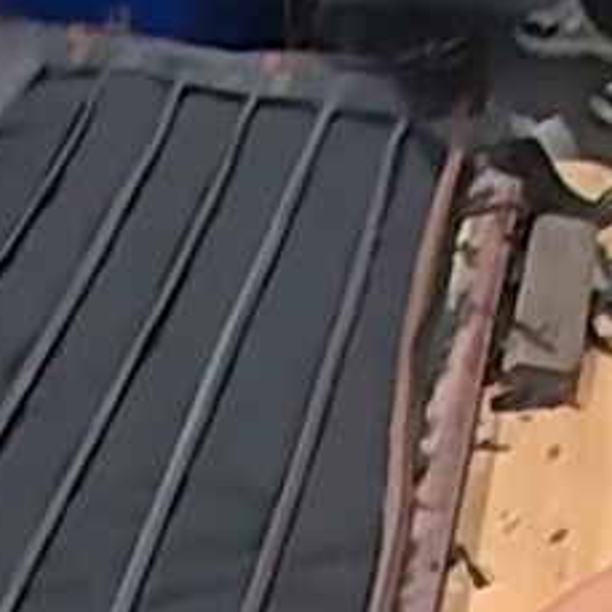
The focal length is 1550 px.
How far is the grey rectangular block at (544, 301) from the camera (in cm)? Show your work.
Edge pixels: (570, 216), (531, 410)
Actual span ≈ 10.7 cm
Span in the image = √((570 − 531)² + (410 − 216)²) = 198 px
Depth = focal length × actual span ÷ span in the image = 1550 × 10.7 ÷ 198 = 83.8 cm
